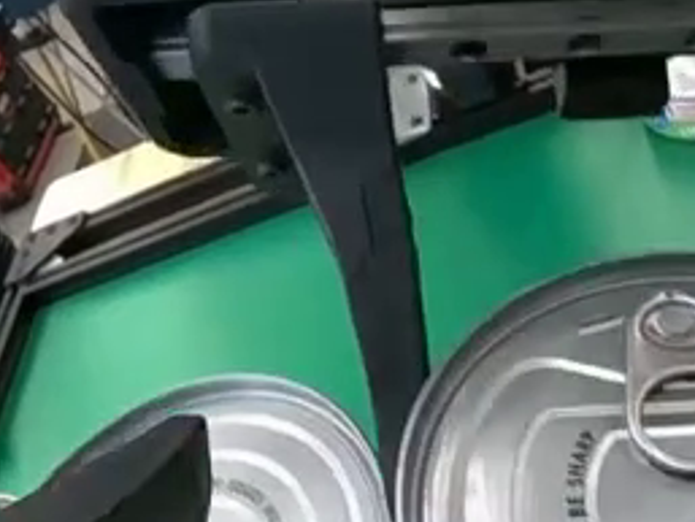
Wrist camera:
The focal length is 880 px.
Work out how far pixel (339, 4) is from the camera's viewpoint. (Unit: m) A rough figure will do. About 0.12 meters
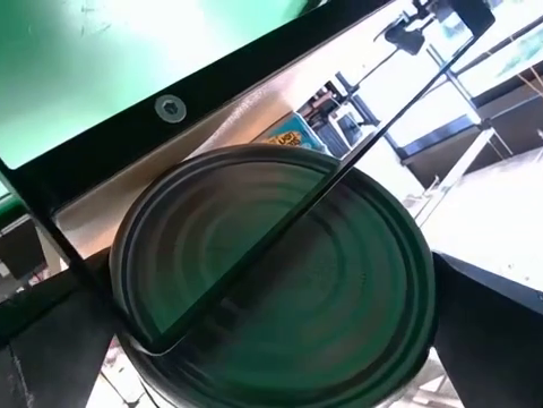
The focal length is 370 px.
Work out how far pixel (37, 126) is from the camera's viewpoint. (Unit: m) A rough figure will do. About 0.29 meters
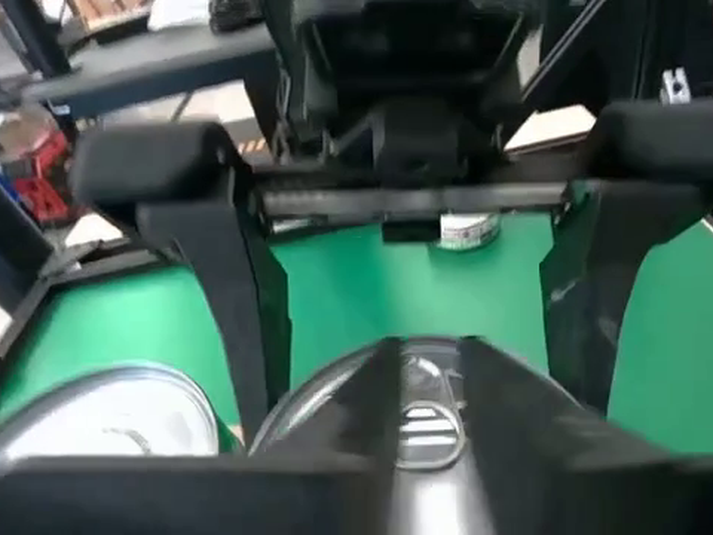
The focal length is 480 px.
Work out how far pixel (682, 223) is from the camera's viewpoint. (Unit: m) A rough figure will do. About 0.13 meters
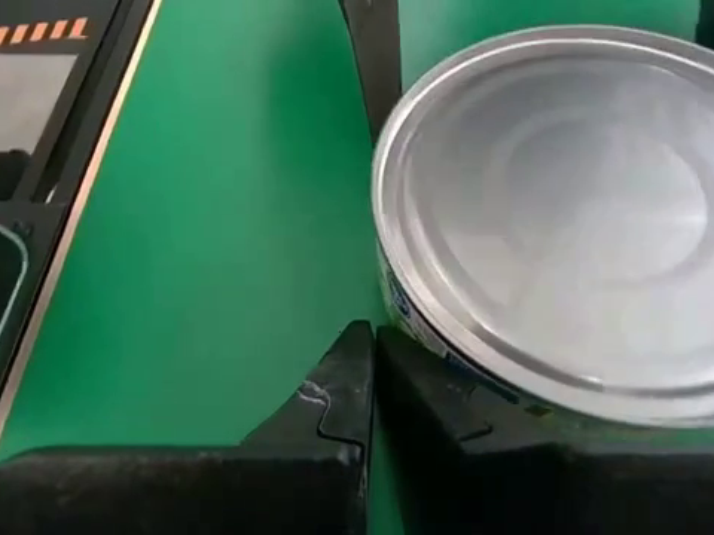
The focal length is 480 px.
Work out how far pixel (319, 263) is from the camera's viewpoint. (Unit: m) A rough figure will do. About 0.12 meters
